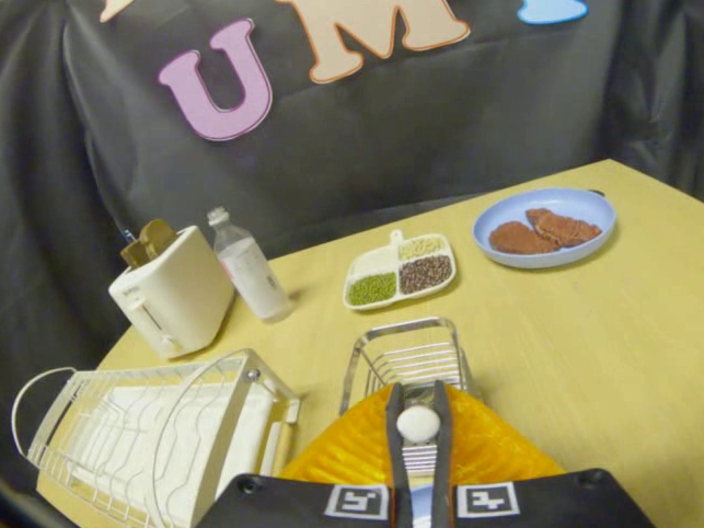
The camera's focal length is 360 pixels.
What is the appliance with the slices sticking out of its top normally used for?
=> Toasting bread
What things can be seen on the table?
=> There is a toaster, a bottle, a divided dish, a round plate with brown food, a metal wire basket and a dish rack.
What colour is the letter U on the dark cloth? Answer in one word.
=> Purple
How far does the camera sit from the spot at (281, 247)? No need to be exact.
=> 98cm.
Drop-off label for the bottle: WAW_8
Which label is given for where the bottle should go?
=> The bottle should go to WAW_8.
